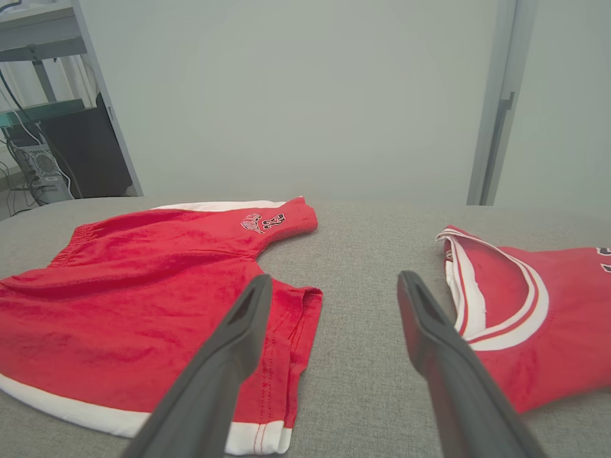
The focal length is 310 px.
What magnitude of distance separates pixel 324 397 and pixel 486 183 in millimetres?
710

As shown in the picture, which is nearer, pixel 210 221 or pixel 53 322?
pixel 53 322

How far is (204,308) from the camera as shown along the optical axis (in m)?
0.286

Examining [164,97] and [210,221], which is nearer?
[210,221]

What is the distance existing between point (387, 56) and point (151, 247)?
61.8 centimetres

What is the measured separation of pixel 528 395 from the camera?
17.0 cm

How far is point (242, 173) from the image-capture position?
89.5 cm

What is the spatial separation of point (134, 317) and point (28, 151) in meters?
1.331

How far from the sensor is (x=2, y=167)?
1600 mm

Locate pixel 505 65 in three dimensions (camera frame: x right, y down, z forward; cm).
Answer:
(41.2, -33.9, 63.5)

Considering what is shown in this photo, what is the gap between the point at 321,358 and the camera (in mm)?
231

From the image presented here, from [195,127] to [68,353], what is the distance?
73.4 centimetres

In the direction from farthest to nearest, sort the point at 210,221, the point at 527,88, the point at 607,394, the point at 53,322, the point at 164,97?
1. the point at 164,97
2. the point at 527,88
3. the point at 210,221
4. the point at 53,322
5. the point at 607,394

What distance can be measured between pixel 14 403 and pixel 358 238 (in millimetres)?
347

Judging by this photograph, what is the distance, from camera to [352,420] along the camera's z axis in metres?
0.191

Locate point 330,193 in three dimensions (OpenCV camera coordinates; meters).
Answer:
(0.066, -0.093, 0.840)

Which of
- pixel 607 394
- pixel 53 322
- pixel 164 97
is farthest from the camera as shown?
pixel 164 97

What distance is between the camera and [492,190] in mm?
731

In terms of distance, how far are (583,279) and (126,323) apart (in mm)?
395

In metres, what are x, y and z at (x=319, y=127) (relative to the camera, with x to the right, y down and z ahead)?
(0.035, -0.247, 0.788)

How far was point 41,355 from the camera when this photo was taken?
0.806 feet

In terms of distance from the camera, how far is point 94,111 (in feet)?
4.450
